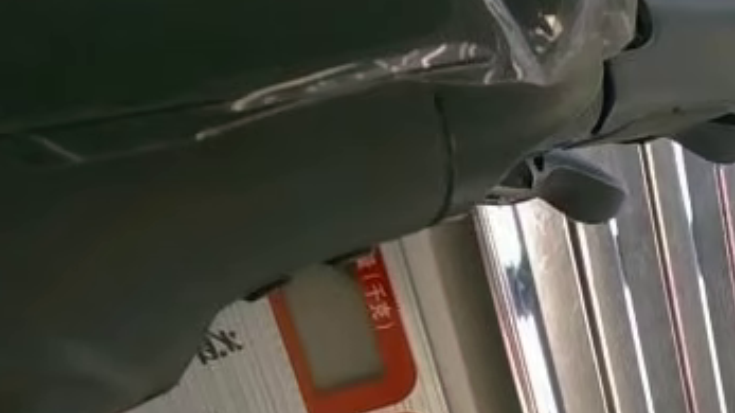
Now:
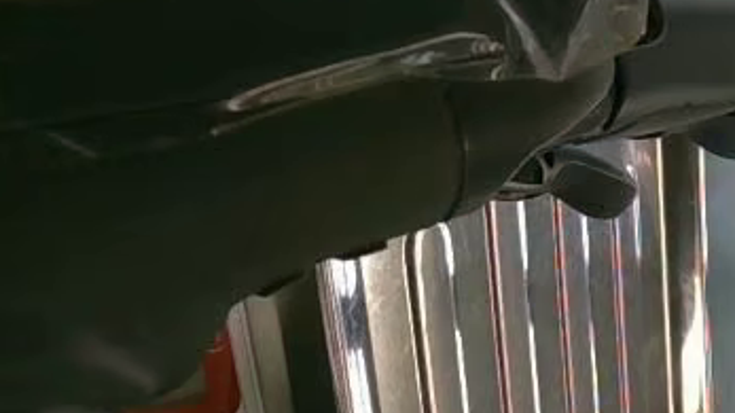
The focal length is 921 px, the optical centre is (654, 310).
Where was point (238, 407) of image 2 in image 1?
[415, 383]
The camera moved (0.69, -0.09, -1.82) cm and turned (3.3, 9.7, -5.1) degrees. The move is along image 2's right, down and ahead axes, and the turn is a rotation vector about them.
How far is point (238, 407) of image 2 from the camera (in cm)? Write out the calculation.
In image 1: (415, 383)
Lens distortion: small
Corrected for the turn = (415, 383) rotated by (-3.3, -9.7, 5.1) degrees = (229, 413)
Disparity in x = 229 - 238 = -9 px, too small to triangulate
Estimated depth ≈ 23.9 cm
